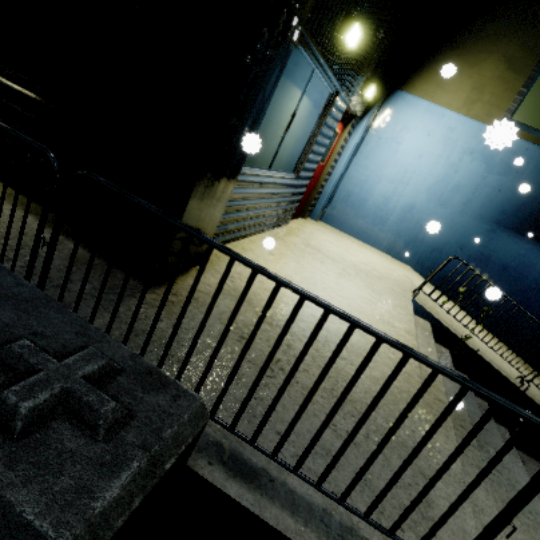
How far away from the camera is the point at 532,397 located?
7.79 m

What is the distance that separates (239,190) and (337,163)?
623 cm

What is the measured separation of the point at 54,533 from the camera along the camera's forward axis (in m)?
1.02

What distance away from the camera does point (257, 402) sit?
9.05ft

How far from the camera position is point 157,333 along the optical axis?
2.95m

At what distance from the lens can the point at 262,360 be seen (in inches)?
130

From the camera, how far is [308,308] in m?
4.90

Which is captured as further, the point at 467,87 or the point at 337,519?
the point at 467,87

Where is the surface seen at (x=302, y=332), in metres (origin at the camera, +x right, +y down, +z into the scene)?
(0.30, 0.61, 4.19)

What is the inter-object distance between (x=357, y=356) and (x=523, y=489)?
247 cm

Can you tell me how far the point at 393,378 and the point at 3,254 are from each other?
7.17 feet

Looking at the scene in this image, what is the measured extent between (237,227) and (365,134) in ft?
21.3

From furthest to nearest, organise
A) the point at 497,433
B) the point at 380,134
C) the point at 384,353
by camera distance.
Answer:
the point at 380,134 > the point at 497,433 > the point at 384,353

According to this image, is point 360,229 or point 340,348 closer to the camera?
point 340,348

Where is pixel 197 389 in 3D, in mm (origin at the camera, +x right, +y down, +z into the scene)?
(-376, 612, 2126)

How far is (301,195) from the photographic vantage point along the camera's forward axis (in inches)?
346

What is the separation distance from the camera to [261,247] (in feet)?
21.0

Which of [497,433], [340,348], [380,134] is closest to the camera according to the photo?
[340,348]

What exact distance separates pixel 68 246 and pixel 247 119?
1895mm

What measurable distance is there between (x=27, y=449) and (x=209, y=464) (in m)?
1.07

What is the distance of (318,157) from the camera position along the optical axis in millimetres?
8414

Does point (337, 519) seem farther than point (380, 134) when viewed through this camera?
No

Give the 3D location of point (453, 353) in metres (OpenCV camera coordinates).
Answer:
(3.21, 1.50, 7.93)
